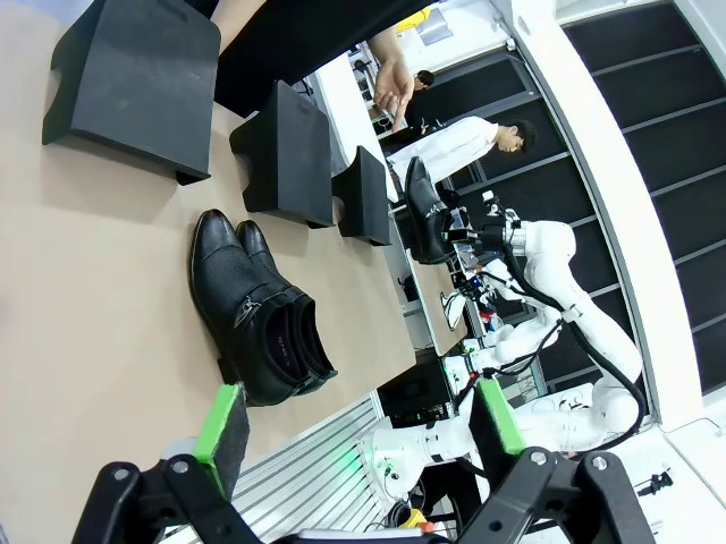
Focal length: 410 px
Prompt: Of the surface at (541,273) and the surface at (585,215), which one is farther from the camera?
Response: surface at (585,215)

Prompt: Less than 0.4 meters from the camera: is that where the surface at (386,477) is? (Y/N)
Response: N

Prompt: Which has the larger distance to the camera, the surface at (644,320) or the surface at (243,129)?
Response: surface at (644,320)

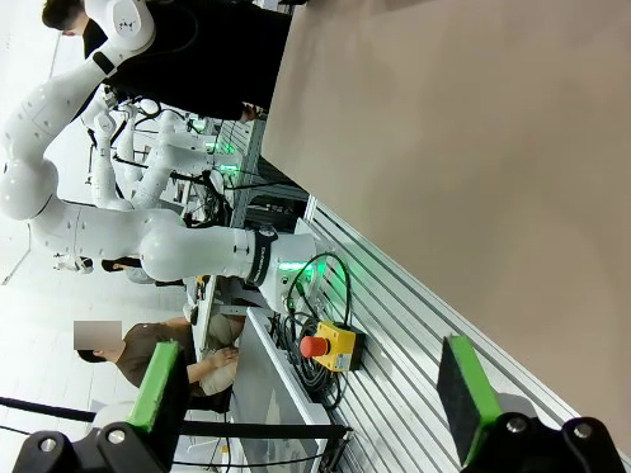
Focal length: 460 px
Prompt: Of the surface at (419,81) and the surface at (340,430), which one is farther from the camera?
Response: surface at (340,430)

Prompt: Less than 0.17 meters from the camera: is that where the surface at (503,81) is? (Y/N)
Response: N

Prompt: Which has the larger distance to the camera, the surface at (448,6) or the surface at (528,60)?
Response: surface at (448,6)

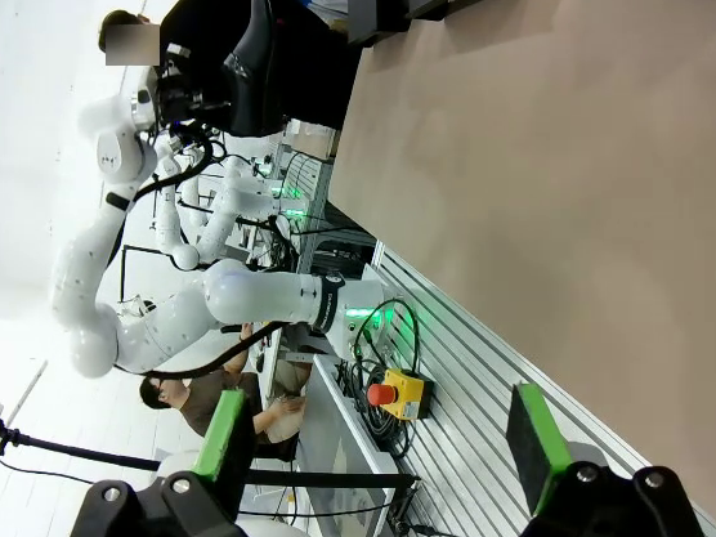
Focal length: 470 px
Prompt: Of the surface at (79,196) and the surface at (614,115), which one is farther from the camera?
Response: surface at (79,196)

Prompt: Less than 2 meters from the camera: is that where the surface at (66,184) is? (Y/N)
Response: N

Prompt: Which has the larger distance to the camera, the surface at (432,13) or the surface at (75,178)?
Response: surface at (75,178)

